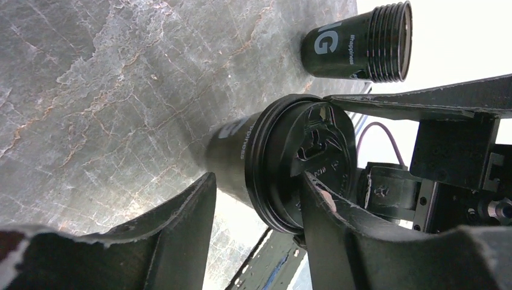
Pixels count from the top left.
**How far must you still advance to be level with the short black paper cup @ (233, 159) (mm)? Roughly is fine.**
Roughly 18 millimetres ahead of the tips.

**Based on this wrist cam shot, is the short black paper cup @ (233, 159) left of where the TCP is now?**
yep

